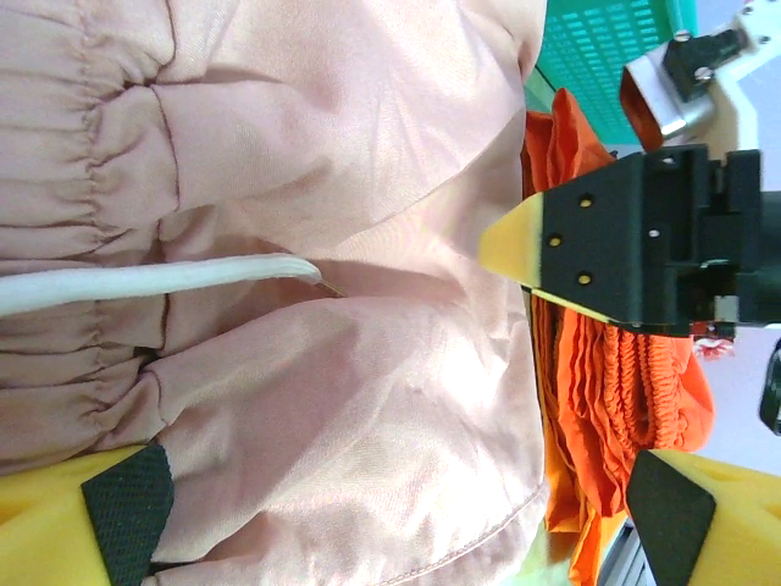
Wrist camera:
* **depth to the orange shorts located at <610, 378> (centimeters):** 30.6
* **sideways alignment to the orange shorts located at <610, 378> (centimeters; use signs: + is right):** 13.7
